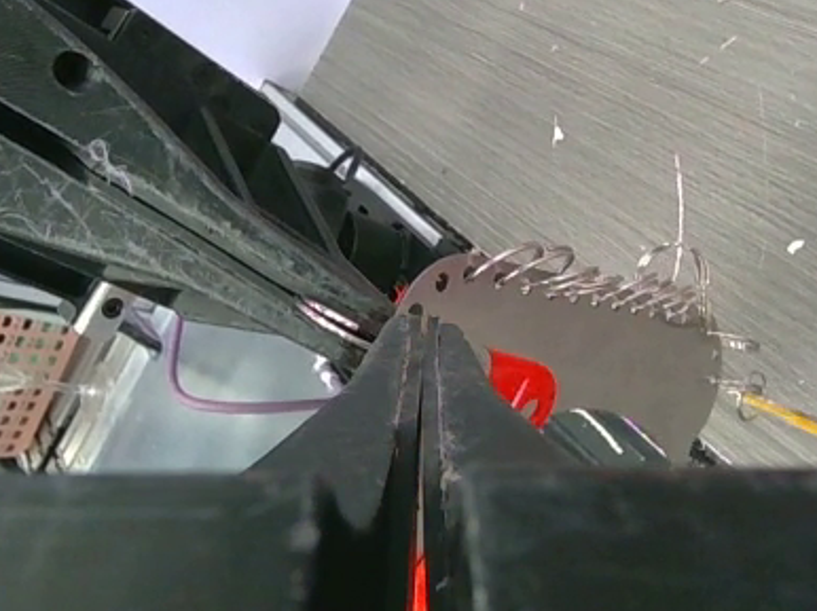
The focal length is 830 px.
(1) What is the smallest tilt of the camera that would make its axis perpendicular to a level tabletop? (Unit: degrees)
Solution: 47 degrees.
